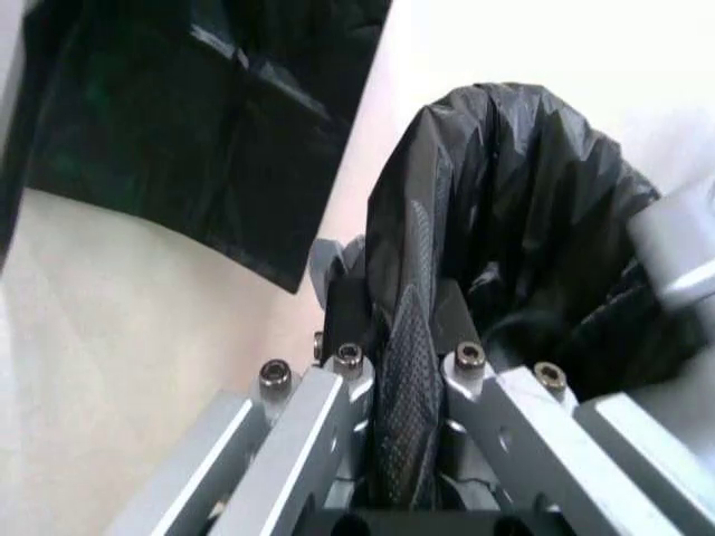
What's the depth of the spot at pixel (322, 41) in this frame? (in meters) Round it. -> around 0.25 m
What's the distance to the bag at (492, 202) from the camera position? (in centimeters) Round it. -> around 14 cm
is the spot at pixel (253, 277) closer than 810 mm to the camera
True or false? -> true
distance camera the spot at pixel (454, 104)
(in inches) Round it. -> around 5 in
